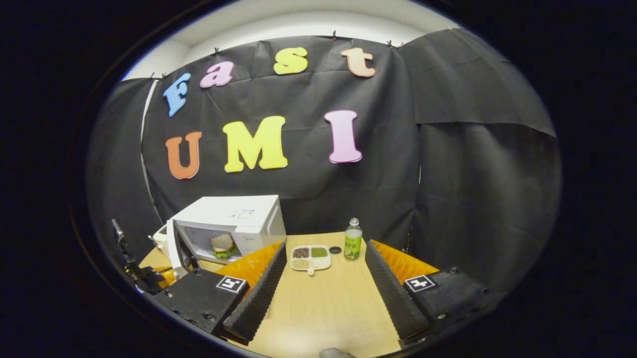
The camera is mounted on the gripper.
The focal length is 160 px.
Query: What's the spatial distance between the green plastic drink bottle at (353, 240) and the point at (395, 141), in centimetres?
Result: 62.5 cm
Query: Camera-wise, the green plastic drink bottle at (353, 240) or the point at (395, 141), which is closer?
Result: the green plastic drink bottle at (353, 240)
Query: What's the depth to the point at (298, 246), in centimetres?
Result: 67.1 cm
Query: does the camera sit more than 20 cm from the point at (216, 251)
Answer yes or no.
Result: yes
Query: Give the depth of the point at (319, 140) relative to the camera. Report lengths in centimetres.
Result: 79.1 cm
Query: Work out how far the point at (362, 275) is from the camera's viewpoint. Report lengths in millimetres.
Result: 471 mm
